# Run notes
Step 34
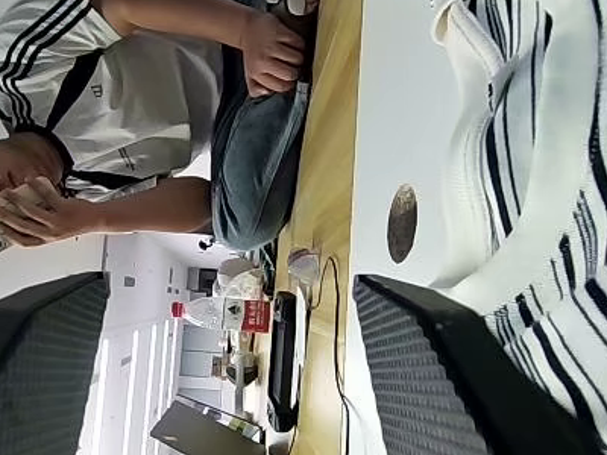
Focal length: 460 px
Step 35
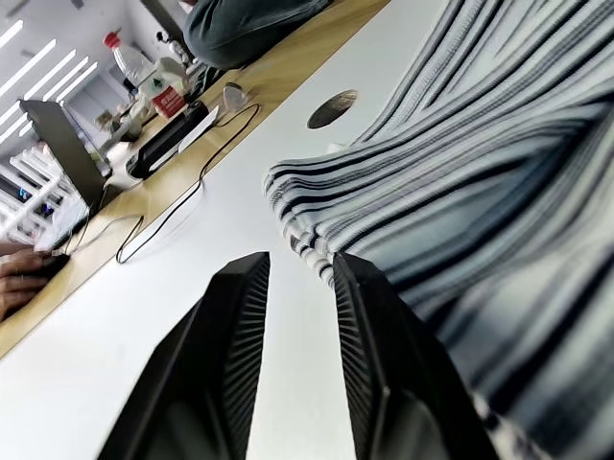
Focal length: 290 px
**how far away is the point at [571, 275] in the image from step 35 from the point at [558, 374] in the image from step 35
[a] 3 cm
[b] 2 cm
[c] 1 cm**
a

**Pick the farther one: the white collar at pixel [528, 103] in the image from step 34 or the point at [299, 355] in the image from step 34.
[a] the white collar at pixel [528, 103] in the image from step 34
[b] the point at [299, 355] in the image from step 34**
b

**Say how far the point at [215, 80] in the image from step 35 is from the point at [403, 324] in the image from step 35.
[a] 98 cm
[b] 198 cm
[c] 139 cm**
a

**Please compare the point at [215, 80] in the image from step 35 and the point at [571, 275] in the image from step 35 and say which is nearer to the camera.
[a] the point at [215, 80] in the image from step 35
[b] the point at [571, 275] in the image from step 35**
b

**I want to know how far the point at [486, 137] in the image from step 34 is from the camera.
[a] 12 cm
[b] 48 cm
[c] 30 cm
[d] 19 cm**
d

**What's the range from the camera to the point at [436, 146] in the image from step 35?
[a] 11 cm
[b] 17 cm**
b

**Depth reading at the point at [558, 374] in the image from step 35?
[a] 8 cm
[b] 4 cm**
a

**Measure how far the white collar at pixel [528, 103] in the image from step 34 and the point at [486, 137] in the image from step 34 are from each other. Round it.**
2 cm

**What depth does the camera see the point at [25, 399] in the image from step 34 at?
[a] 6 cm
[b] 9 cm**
a

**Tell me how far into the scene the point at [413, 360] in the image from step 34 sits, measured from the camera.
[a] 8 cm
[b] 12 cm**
a

